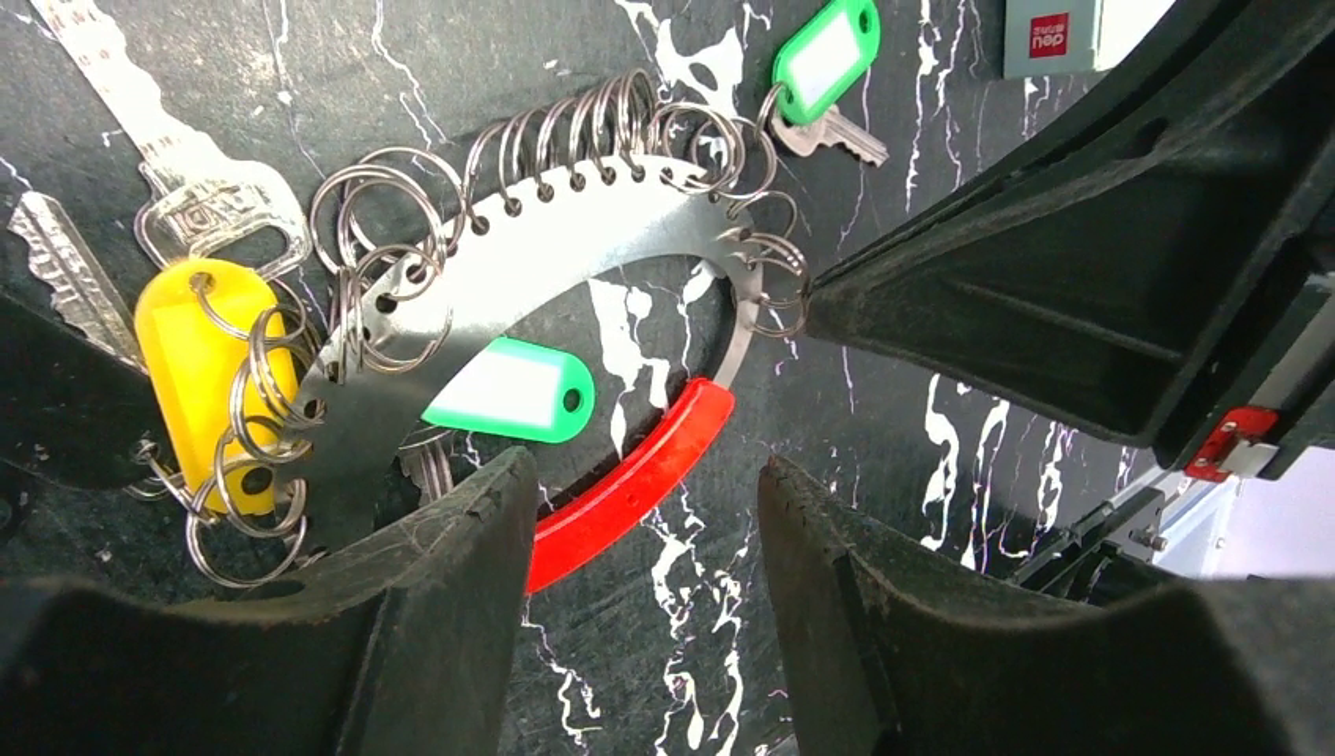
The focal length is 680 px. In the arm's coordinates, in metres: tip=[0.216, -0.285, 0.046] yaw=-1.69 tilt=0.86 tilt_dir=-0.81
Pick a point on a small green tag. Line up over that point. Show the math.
Small green tag: pixel (517, 394)
Where the gripper would land: (583, 434)
Offset right in the image ≈ -0.019 m
Offset up in the image ≈ 0.014 m
Image right, in the arm's axes = (cos(yaw), sin(yaw)) = (cos(-1.69), sin(-1.69)) = (-0.119, -0.993)
Image up, in the arm's axes = (-sin(yaw), cos(yaw)) = (0.993, -0.119)
Move = offset right · image right + offset up · image up = -0.019 · (-0.119, -0.993) + 0.014 · (0.993, -0.119) = (0.016, 0.017) m
New position = tip + move = (0.216, -0.285) + (0.016, 0.017) = (0.232, -0.268) m
Distance to move = √(0.016² + 0.017²) = 0.023 m
Lined up to begin with (within 0.02 m)? 0.023 ≥ 0.02, so no
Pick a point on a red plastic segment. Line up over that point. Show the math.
Red plastic segment: pixel (586, 526)
Where the gripper would land: (583, 434)
Offset right in the image ≈ -0.001 m
Offset up in the image ≈ -0.024 m
Image right, in the arm's axes = (cos(yaw), sin(yaw)) = (cos(-1.69), sin(-1.69)) = (-0.119, -0.993)
Image up, in the arm's axes = (-sin(yaw), cos(yaw)) = (0.993, -0.119)
Move = offset right · image right + offset up · image up = -0.001 · (-0.119, -0.993) + (-0.024) · (0.993, -0.119) = (-0.024, 0.004) m
New position = tip + move = (0.216, -0.285) + (-0.024, 0.004) = (0.192, -0.281) m
Distance to move = √((-0.024)² + 0.004²) = 0.024 m
Lined up to begin with (within 0.02 m)? 0.024 ≥ 0.02, so no
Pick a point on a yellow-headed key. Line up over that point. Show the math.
Yellow-headed key: pixel (192, 350)
Where the gripper would land: (583, 434)
Offset right in the image ≈ -0.078 m
Offset up in the image ≈ 0.031 m
Image right, in the arm's axes = (cos(yaw), sin(yaw)) = (cos(-1.69), sin(-1.69)) = (-0.119, -0.993)
Image up, in the arm's axes = (-sin(yaw), cos(yaw)) = (0.993, -0.119)
Move = offset right · image right + offset up · image up = -0.078 · (-0.119, -0.993) + 0.031 · (0.993, -0.119) = (0.040, 0.074) m
New position = tip + move = (0.216, -0.285) + (0.040, 0.074) = (0.256, -0.211) m
Distance to move = √(0.040² + 0.074²) = 0.084 m
Lined up to begin with (within 0.02 m)? 0.084 ≥ 0.02, so no
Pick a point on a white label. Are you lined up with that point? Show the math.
White label: pixel (827, 59)
Where the gripper would land: (583, 434)
Offset right in the image ≈ 0.078 m
Offset up in the image ≈ 0.096 m
Image right, in the arm's axes = (cos(yaw), sin(yaw)) = (cos(-1.69), sin(-1.69)) = (-0.119, -0.993)
Image up, in the arm's axes = (-sin(yaw), cos(yaw)) = (0.993, -0.119)
Move = offset right · image right + offset up · image up = 0.078 · (-0.119, -0.993) + 0.096 · (0.993, -0.119) = (0.086, -0.089) m
New position = tip + move = (0.216, -0.285) + (0.086, -0.089) = (0.302, -0.374) m
Distance to move = √(0.086² + (-0.089)²) = 0.124 m
Lined up (within 0.02 m)? 0.124 ≥ 0.02, so no
